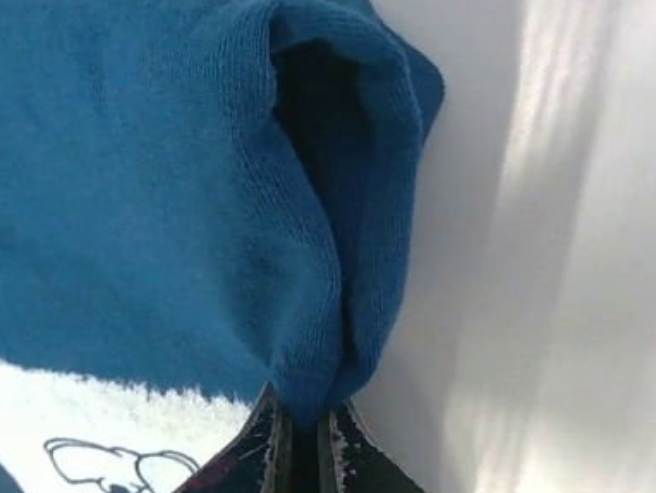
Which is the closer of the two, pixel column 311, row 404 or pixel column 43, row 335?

Pixel column 311, row 404.

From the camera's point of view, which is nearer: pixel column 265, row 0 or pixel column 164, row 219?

Pixel column 265, row 0.

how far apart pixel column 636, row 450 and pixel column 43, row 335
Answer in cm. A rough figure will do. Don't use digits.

Sixteen centimetres.

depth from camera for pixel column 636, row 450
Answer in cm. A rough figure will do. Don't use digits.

Thirteen centimetres.

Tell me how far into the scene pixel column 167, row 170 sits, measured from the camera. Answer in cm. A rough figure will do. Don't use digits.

Fourteen centimetres.

